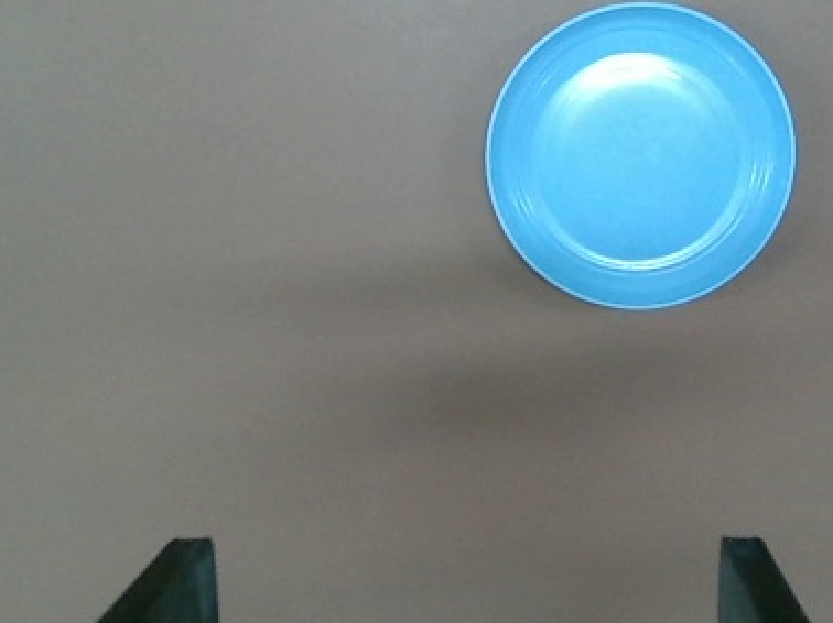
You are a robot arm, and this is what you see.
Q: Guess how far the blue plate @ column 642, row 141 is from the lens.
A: about 56.1 cm
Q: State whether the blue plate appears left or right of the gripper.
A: right
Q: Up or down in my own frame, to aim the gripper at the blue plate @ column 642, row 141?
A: up
